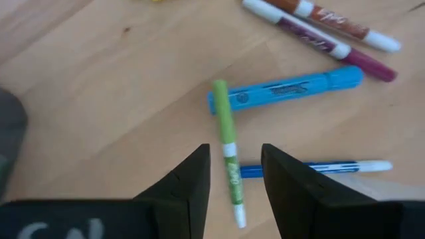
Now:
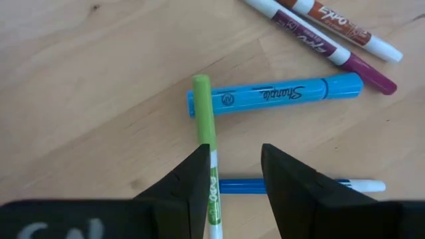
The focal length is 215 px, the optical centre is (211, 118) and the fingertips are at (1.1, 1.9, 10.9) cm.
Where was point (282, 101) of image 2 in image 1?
[290, 95]
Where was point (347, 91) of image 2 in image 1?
[348, 83]
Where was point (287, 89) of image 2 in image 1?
[294, 85]
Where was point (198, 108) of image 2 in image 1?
[217, 108]
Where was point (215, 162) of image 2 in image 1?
[234, 152]
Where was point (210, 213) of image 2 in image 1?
[234, 194]
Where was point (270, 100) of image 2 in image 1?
[280, 95]
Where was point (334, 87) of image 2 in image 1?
[336, 80]
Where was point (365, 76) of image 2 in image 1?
[365, 67]
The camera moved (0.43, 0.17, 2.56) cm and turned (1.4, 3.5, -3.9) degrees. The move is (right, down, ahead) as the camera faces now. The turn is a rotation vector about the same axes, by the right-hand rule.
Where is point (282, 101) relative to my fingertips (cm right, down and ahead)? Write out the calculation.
Match in image 1: (290, 95)
Lens distortion: small
Without the rotation = (290, 95) rotated by (-1.4, -3.5, 3.9) degrees = (276, 106)
Disparity in x = 276 - 282 = -6 px, too small to triangulate
Depth ≈ 14.2 cm
Right of the camera = (x - centre x) * depth / focal length = (282 - 211) * 14.2 / 215 = 4.7 cm
Down from the camera = (y - centre y) * depth / focal length = (101 - 118) * 14.2 / 215 = -1.1 cm
Offset = (right, down, depth) - fingertips = (4.7, -1.1, 14.2) - (1.1, 1.9, 10.9) = (3.6, -3.0, 3.3) cm
Between the fingers? no
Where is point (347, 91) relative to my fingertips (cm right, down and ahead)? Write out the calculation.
Match in image 1: (348, 83)
Lens distortion: small
Without the rotation = (348, 83) rotated by (-1.4, -3.5, 3.9) degrees = (332, 98)
Disparity in x = 332 - 347 = -15 px
Pixels from centre = 332 - 211 = 121 px
Depth = (focal length * move right - pixels from centre * move ahead) / disparity = (215 * 0.43 - 121 * 2.56) / (-15) = (92.45 - 309.76) / (-15) = -217.31 / (-15) = 14.5 cm
Right of the camera = (x - centre x) * depth / focal length = (347 - 211) * 14.5 / 215 = 9.2 cm
Down from the camera = (y - centre y) * depth / focal length = (91 - 118) * 14.5 / 215 = -1.8 cm
Offset = (right, down, depth) - fingertips = (9.2, -1.8, 14.5) - (1.1, 1.9, 10.9) = (8.1, -3.7, 3.6) cm
Between the fingers? no
